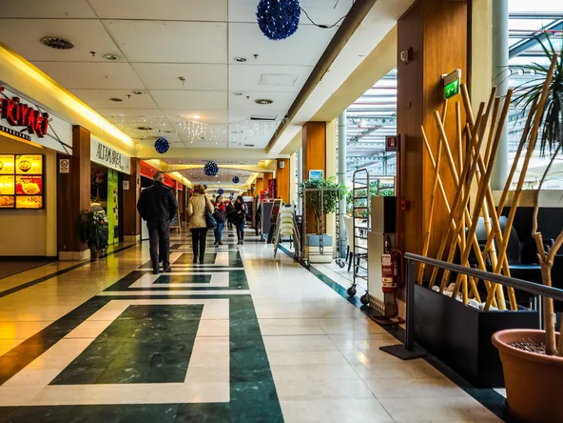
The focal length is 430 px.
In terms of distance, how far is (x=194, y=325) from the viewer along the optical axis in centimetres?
367

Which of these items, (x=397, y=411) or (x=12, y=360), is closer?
(x=397, y=411)

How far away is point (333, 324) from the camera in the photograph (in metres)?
3.73

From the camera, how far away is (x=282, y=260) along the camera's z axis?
845cm

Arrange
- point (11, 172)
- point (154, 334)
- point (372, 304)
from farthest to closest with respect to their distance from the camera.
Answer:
point (11, 172)
point (372, 304)
point (154, 334)

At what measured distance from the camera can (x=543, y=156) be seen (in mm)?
2475

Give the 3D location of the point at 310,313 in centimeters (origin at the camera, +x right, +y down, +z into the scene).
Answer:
(27, 97, 409)

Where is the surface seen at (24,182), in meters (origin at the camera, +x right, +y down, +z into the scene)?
(-5.08, -0.57, 8.53)

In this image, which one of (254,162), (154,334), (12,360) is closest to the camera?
(12,360)

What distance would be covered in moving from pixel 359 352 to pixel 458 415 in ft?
3.23

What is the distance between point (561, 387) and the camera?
6.04 ft

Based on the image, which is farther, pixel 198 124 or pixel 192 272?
pixel 198 124

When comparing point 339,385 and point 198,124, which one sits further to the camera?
point 198,124

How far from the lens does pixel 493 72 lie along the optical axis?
4.04 meters

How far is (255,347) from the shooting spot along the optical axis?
3.10m

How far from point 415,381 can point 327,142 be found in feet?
24.3

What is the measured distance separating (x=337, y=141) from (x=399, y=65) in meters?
5.48

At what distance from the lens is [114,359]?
283cm

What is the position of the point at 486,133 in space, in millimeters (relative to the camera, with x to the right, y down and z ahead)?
(1849, -699, 3898)

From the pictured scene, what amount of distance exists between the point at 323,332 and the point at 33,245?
7320mm

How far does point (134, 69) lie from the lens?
625 centimetres

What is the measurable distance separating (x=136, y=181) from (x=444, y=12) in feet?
37.4

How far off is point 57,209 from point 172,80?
3772 millimetres
